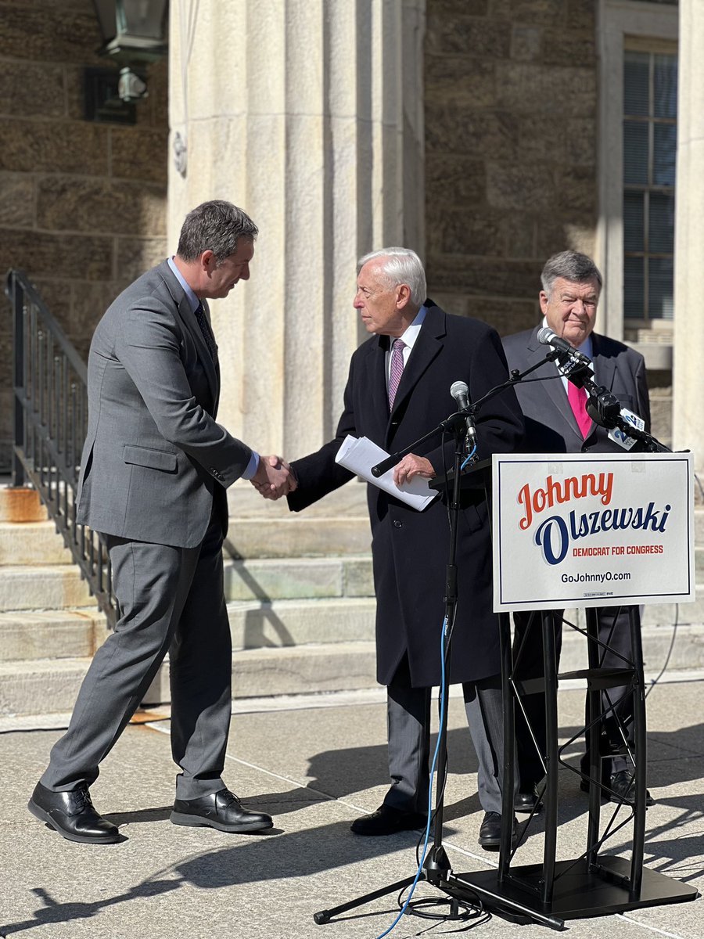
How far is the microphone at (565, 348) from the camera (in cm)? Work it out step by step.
Opposite edges: (537, 339), (591, 356)
True size across the line of sight ≈ 15.9 cm
Apparent size = √((591 − 537)² + (356 − 339)²) = 57 px
Focal length ≈ 1410 px
Depth = focal length × true size ÷ apparent size = 1410 × 15.9 ÷ 57 = 393.3 cm
